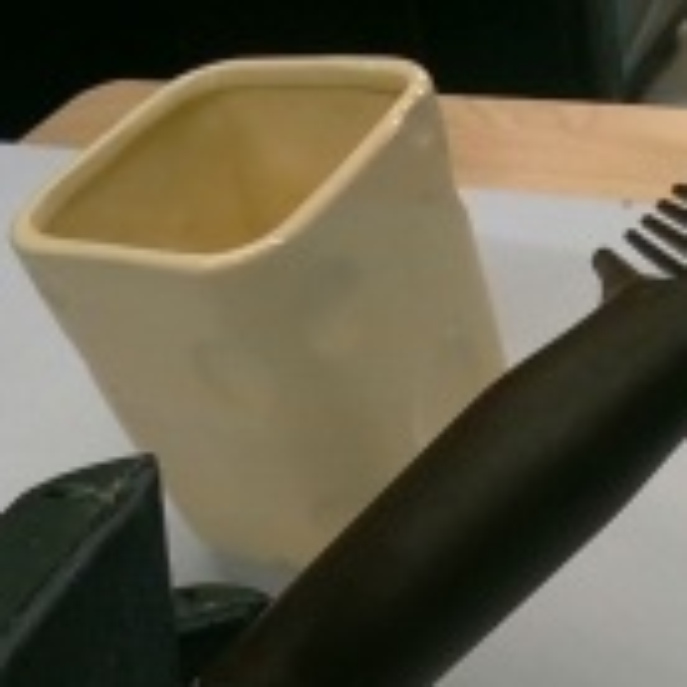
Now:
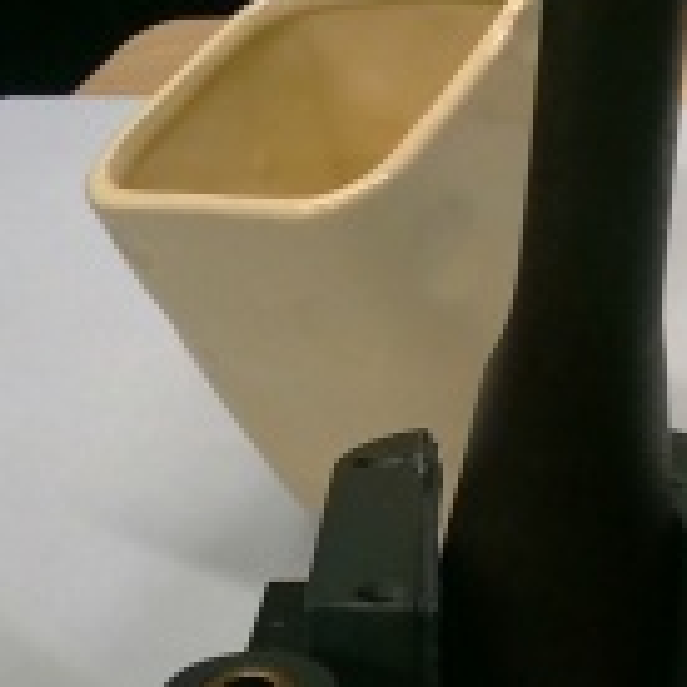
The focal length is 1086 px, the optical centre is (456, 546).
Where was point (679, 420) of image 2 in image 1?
hidden
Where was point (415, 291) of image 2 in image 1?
[303, 344]
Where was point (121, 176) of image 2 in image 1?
[43, 223]
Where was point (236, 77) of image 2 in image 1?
[161, 141]
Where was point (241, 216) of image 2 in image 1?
[146, 267]
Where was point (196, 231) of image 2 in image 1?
[106, 278]
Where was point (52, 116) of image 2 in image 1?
out of view
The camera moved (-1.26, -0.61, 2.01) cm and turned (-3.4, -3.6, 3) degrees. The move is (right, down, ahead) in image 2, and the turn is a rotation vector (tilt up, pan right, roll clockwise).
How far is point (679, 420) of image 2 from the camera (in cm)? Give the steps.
Same point in image 1: hidden, so can't triangulate
Estimated depth ≈ 28.2 cm
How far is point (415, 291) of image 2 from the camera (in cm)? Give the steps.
Same point in image 1: (303, 344)
Lens distortion: small
Without the rotation = (303, 344) rotated by (3.4, 3.6, -3) degrees = (358, 285)
Shift in x = 358 − 415 = -57 px
Pixels from centre = 358 − 456 = -98 px
Depth = (focal length × move right − pixels from centre × move ahead) / shift = (1086 × (-1.26) − (-98) × 2.01) / (-57) = (-1368.36 − (-196.98)) / (-57) = -1171.38 / (-57) = 20.6 cm
